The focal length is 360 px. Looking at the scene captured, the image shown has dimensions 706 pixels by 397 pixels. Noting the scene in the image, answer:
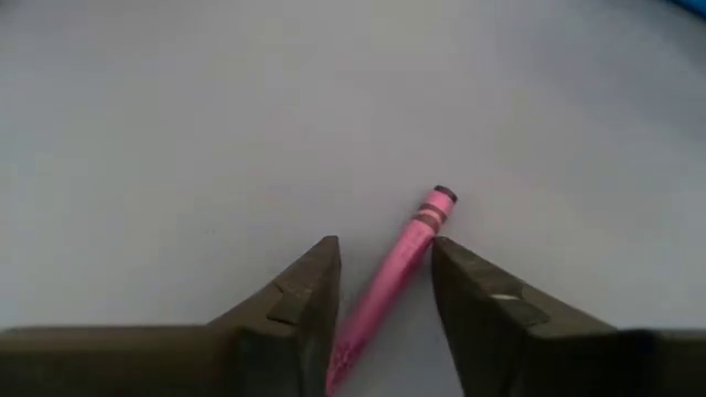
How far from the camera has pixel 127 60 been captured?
0.12 m

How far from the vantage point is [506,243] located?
0.11m

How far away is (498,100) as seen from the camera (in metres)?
0.12

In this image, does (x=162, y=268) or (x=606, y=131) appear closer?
(x=162, y=268)

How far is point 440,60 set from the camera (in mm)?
128

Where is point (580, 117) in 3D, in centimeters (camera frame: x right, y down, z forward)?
(8.1, -2.8, 12.6)

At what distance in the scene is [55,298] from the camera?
0.10 meters

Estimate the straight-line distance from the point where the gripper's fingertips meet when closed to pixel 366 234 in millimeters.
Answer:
10

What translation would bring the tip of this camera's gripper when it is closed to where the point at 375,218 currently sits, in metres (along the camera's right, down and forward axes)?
(-0.003, -0.012, 0.003)

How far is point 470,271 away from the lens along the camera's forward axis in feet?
0.27

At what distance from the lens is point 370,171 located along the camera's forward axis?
0.12 m

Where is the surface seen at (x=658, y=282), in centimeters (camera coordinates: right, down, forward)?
(9.8, 2.7, 11.3)

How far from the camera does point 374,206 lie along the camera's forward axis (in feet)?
0.37

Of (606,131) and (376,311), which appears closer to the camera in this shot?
(376,311)

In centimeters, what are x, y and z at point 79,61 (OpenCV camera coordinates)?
(-9.1, -4.5, 11.8)

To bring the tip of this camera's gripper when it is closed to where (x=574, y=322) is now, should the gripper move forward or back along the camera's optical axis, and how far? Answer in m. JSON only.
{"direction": "back", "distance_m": 0.049}

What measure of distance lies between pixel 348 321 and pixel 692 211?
122mm

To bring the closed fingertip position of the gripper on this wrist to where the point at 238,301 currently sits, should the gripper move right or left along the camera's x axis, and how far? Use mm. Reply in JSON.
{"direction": "left", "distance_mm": 44}

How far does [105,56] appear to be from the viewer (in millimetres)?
119

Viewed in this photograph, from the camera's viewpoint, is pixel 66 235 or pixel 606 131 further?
pixel 606 131

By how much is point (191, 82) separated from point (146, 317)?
0.245 feet

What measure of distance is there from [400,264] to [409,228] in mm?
11

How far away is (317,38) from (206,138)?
0.171 feet

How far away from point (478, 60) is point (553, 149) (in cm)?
4.1

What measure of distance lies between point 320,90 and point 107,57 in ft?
0.24
